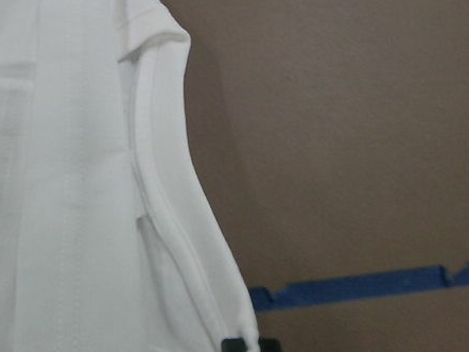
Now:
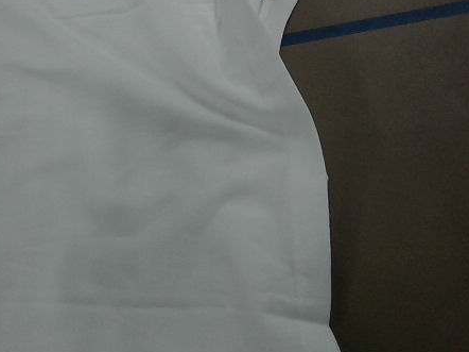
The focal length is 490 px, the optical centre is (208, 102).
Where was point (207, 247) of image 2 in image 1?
out of view
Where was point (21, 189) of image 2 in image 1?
out of view
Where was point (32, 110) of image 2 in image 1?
out of view
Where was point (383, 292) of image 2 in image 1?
out of view
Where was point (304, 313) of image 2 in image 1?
out of view
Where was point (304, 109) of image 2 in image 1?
out of view
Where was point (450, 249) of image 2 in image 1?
out of view
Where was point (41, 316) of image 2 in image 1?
out of view
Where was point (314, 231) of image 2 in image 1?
out of view
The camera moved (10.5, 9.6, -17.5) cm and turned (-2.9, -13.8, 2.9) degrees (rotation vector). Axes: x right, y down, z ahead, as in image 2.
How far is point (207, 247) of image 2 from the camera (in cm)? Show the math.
Match in image 1: out of view, so can't triangulate
Depth by eye ≈ 30.4 cm
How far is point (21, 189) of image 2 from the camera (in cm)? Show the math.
Match in image 1: out of view, so can't triangulate
Depth by eye ≈ 35.7 cm
